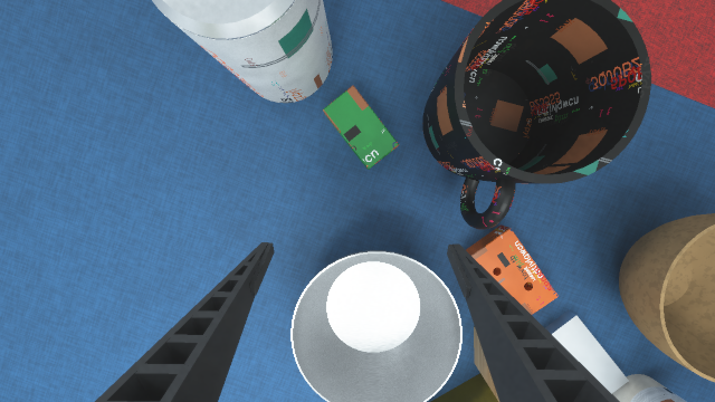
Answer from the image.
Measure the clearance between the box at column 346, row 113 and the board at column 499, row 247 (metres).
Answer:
0.100 m.
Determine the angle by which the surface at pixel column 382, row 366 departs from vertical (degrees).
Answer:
30°.
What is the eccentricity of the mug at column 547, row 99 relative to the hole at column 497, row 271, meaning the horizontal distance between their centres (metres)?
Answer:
0.116 m.
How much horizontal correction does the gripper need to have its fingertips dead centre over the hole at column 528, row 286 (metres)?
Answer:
0.137 m.
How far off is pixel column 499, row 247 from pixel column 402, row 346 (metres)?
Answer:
0.111 m.
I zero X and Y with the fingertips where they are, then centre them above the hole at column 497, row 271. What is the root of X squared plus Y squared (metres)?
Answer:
0.110 m.
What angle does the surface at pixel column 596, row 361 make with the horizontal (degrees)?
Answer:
0°.
